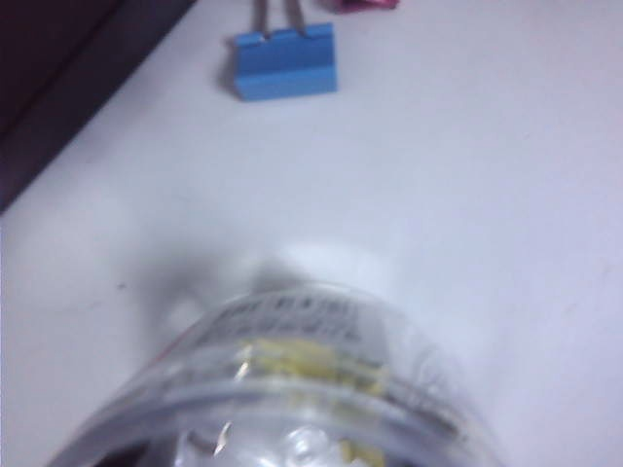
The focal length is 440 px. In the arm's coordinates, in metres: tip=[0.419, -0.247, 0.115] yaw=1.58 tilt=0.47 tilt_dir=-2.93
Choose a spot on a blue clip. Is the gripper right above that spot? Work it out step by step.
Blue clip: at (288, 63)
Going straight down, the gripper lands at: (298, 360)
Error right in the picture ≈ -0.003 m
Error up in the picture ≈ 0.080 m
Picture right, in the arm's axes = (cos(yaw), sin(yaw)) = (cos(1.58), sin(1.58)) = (-0.009, 1.000)
Picture up, in the arm's axes = (-sin(yaw), cos(yaw)) = (-1.000, -0.009)
Move = error right × picture right + error up × picture up = -0.003 × (-0.009, 1.000) + 0.080 × (-1.000, -0.009) = (-0.080, -0.004) m
Target = tip + move = (0.419, -0.247) + (-0.080, -0.004) = (0.339, -0.251) m
Distance to move = √((-0.080)² + (-0.004)²) = 0.080 m
Lined up (within 0.02 m)? 0.080 ≥ 0.02, so no
